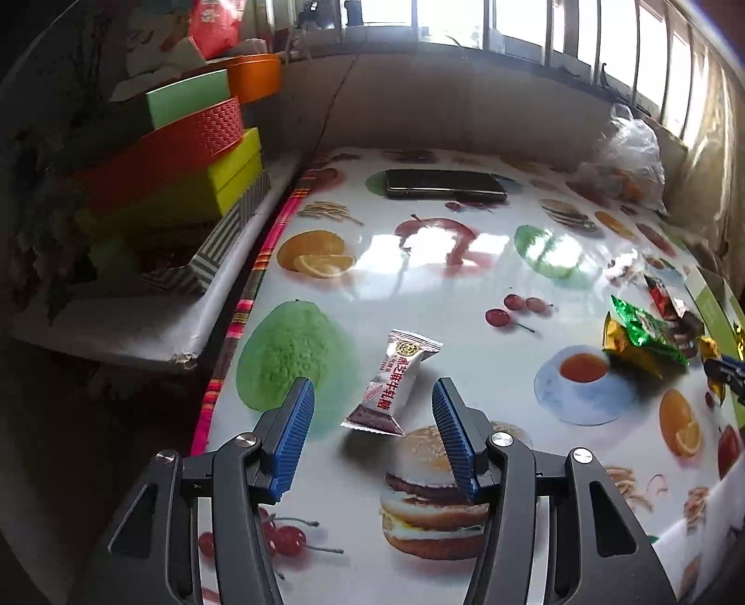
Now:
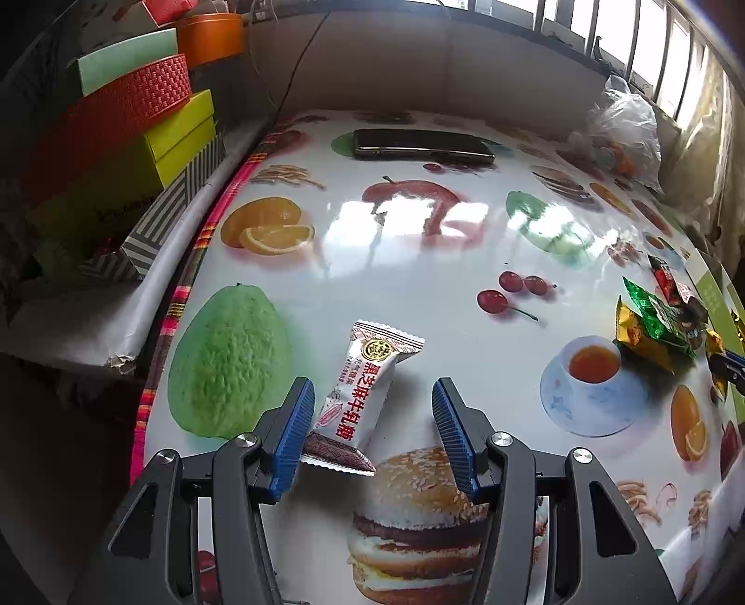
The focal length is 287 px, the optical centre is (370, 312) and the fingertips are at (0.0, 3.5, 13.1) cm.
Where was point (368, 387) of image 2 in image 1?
[401, 373]
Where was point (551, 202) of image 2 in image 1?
[555, 233]
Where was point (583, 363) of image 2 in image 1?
[573, 366]
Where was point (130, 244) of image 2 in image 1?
[197, 261]
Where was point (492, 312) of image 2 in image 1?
[497, 326]
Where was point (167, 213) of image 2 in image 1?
[225, 238]
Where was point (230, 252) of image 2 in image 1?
[287, 275]
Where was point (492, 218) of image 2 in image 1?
[501, 249]
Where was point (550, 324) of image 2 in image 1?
[545, 336]
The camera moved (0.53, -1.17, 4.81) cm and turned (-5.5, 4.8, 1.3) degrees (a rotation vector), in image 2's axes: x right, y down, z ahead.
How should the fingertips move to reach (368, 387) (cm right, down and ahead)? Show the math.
Match in image 1: (401, 373)
Lens distortion: small
With the camera's turn undone = (401, 373) rotated by (5.5, -4.8, -1.3) degrees = (378, 344)
Parallax in y = 344 - 387 = -43 px
Pixels from centre = 344 - 312 = 32 px
Depth = (focal length * move down - pixels from centre * move ahead) / parallax = (287 * (-1.17) - 32 * 4.81) / (-43) = (-335.79 - 153.92) / (-43) = -489.71 / (-43) = 11.4 cm
Right of the camera = (x - centre x) * depth / focal length = (368 - 370) * 11.4 / 287 = -0.1 cm
Down from the camera = (y - centre y) * depth / focal length = (387 - 312) * 11.4 / 287 = 3.0 cm
Offset = (right, down, depth) - fingertips = (-0.1, 3.0, 11.4) - (0.0, 3.5, 13.1) = (-0.1, -0.5, -1.7) cm
Would closing now pinch that exact spot? yes
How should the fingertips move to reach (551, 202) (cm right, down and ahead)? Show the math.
Match in image 1: (555, 233)
Lens distortion: large, but it mostly cancels out here
With the camera's turn undone = (555, 233) rotated by (5.5, -4.8, -1.3) degrees = (526, 203)
Parallax in x = 526 - 551 = -25 px
Pixels from centre = 526 - 370 = 156 px
Depth = (focal length * move right - pixels from centre * move ahead) / parallax = (287 * 0.53 - 156 * 4.81) / (-25) = (152.11 - 750.36) / (-25) = -598.25 / (-25) = 23.9 cm
Right of the camera: about 18.9 cm
Down from the camera: about -11.5 cm
Offset = (right, down, depth) - fingertips = (18.9, -11.5, 23.9) - (0.0, 3.5, 13.1) = (18.9, -15.0, 10.8) cm
Would closing now pinch that exact spot? no
